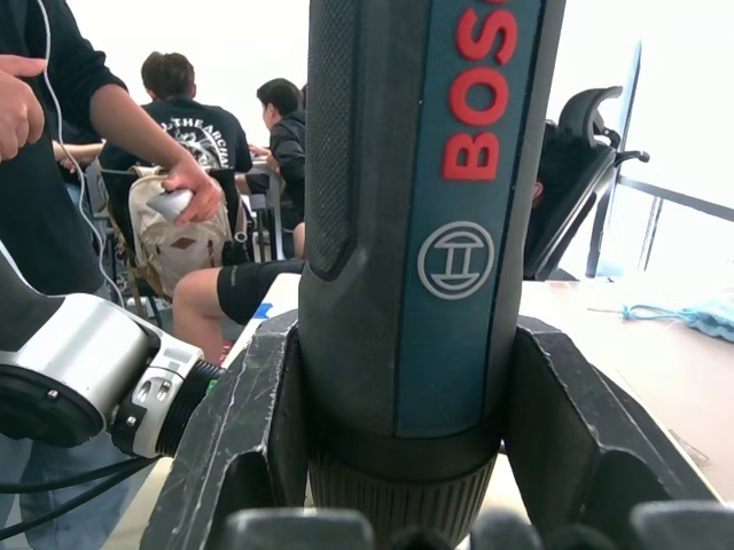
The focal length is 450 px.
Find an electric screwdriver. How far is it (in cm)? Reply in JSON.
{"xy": [429, 91], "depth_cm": 5.6}
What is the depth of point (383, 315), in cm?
6.4
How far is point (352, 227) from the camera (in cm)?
6.2
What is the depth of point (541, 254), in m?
1.08
